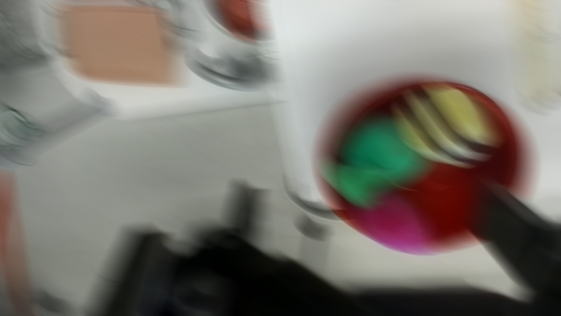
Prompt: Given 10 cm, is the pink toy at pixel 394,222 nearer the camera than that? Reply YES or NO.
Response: NO.

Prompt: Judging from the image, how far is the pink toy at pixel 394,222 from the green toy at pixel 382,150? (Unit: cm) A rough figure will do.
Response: 6

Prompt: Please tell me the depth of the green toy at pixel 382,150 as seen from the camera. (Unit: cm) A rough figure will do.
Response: 32

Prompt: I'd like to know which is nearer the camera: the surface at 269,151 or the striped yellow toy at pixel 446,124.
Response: striped yellow toy at pixel 446,124

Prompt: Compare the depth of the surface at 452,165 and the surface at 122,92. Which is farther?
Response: surface at 122,92

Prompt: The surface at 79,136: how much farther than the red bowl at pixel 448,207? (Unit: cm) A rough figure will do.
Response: 120

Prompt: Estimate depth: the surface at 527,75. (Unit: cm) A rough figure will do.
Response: 32

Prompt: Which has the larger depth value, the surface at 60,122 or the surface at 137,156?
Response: surface at 137,156

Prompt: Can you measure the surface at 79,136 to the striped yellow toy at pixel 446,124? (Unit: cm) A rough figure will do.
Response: 157

